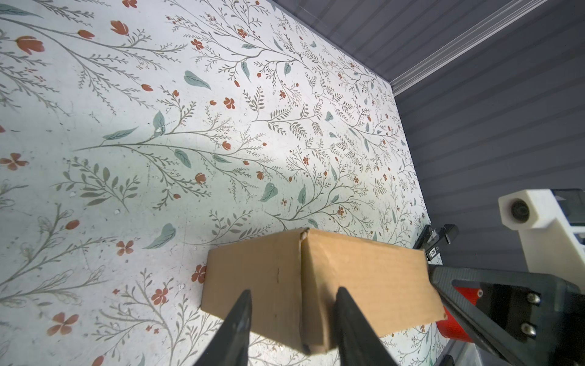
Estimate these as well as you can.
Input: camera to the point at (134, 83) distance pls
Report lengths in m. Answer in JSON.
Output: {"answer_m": 0.210}
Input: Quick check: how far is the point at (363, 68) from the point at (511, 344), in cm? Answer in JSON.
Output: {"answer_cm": 61.9}
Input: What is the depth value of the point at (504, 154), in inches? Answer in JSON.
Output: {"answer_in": 21.5}
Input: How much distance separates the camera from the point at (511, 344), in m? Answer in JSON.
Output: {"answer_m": 0.140}
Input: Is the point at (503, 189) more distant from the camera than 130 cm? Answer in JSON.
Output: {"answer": false}
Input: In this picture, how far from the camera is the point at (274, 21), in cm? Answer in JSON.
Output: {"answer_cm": 38.6}
